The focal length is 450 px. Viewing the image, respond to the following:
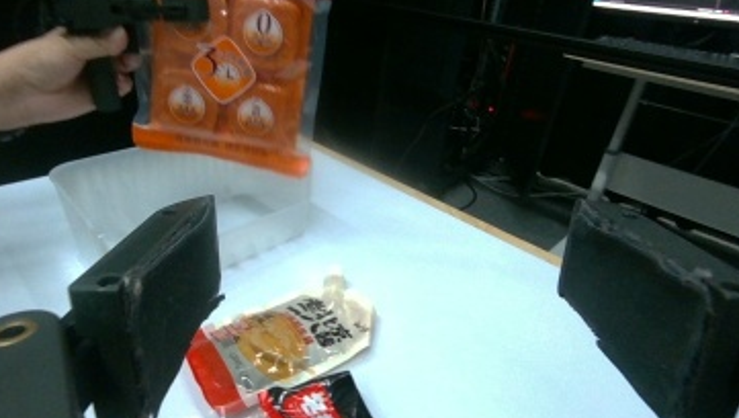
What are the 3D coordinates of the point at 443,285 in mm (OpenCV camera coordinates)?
(76, 80, 469)

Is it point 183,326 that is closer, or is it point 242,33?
point 183,326

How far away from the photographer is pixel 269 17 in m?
0.40

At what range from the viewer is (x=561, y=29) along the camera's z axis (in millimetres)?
1597

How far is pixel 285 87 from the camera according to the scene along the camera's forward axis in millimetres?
419

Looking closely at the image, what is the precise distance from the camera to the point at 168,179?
0.50 meters

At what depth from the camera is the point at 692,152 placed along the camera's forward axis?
160.0cm

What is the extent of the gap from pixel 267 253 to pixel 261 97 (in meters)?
0.17

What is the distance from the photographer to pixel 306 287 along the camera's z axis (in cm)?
43.5

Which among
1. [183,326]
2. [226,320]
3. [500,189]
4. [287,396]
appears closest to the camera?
[183,326]

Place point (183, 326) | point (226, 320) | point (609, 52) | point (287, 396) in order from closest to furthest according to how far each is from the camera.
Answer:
point (183, 326) < point (287, 396) < point (226, 320) < point (609, 52)

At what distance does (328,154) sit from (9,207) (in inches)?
17.27

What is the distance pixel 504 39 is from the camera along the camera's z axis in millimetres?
1156

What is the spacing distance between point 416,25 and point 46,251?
1397 millimetres

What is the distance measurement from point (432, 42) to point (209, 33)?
4.236 ft

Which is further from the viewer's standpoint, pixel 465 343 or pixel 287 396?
pixel 465 343

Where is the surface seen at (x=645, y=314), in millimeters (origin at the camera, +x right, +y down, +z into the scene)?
(45, 17, 75)

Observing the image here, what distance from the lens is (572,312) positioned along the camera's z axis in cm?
45.8

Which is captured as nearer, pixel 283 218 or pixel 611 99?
pixel 283 218

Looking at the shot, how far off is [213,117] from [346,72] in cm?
130.6

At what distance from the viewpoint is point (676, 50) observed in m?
1.34

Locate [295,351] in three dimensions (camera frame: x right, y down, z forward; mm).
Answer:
(-58, 112, 348)

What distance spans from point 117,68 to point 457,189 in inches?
69.70
